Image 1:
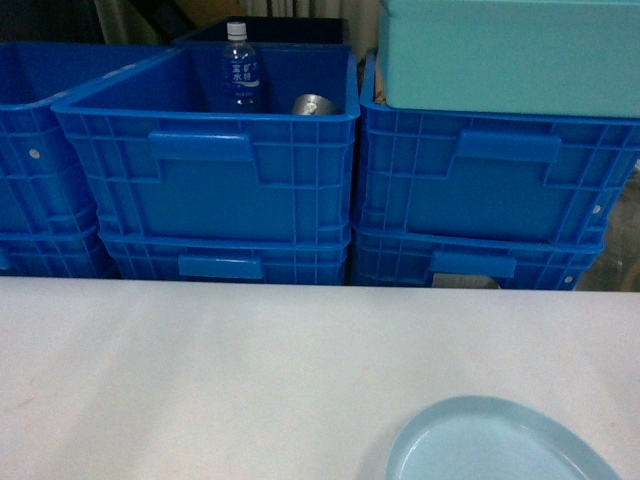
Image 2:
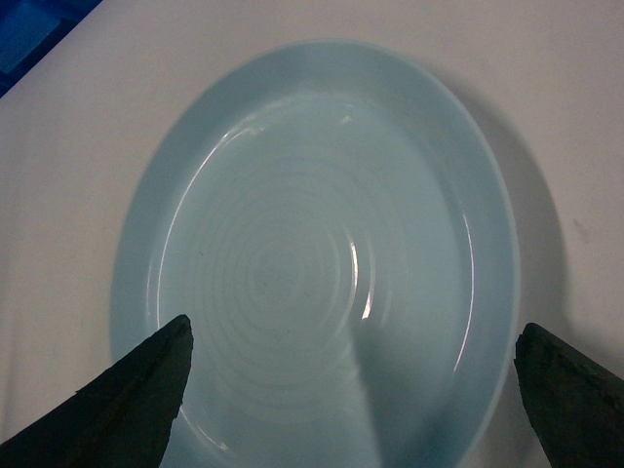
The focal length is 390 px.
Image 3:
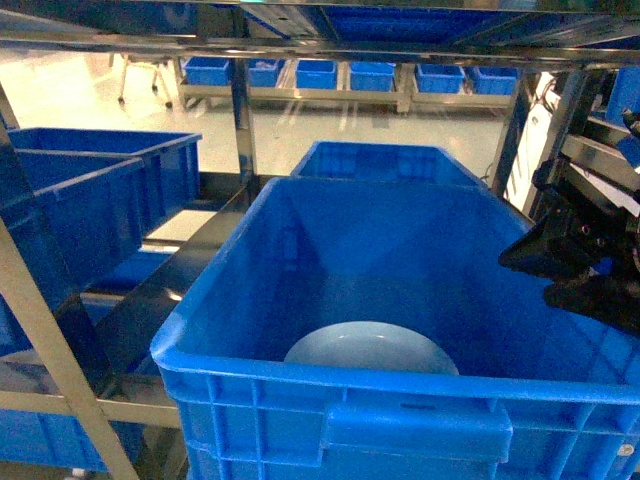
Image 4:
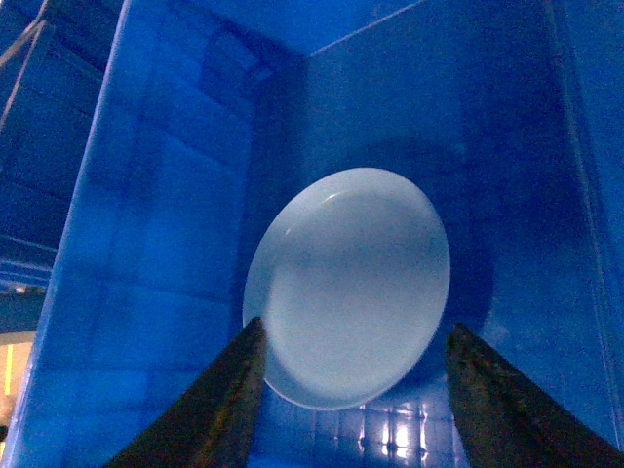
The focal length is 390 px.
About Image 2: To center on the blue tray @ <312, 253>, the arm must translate left.
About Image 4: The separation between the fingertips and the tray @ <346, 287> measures 22 centimetres.
